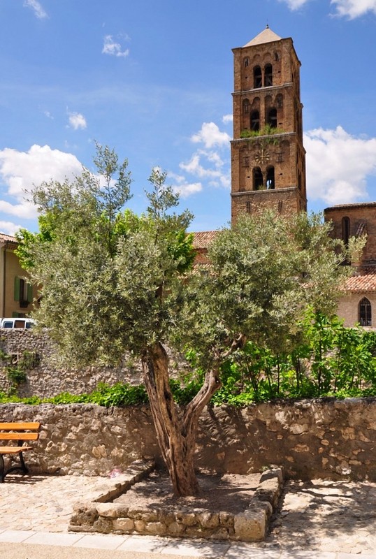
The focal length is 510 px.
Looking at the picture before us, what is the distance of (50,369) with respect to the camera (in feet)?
55.8

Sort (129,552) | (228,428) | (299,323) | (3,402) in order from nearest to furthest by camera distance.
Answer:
(129,552) → (299,323) → (228,428) → (3,402)

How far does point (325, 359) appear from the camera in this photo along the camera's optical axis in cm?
1066

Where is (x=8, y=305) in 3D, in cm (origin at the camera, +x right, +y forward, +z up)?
(-1279, 3622, -181)

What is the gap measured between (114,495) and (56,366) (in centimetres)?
228

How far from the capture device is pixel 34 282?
9.27 m

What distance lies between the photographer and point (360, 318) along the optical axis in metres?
30.8

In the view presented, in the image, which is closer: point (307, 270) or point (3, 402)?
point (307, 270)

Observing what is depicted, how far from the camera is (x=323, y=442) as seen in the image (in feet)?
30.5

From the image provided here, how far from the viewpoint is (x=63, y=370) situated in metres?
16.6

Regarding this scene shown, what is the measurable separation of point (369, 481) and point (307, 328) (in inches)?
120

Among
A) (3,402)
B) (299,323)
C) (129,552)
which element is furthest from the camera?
(3,402)

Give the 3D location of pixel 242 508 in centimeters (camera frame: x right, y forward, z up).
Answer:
(82, 768, -345)

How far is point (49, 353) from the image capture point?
17.2 metres

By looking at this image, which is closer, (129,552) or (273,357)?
(129,552)

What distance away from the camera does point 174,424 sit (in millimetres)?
8344

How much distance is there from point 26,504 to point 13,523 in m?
1.07

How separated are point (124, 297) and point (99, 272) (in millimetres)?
644

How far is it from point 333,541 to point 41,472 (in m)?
6.49

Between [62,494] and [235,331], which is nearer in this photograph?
[235,331]

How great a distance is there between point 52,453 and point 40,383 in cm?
681

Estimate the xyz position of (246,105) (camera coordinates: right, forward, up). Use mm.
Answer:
(5047, 44062, 15021)

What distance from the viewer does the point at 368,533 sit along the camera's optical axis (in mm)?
6680
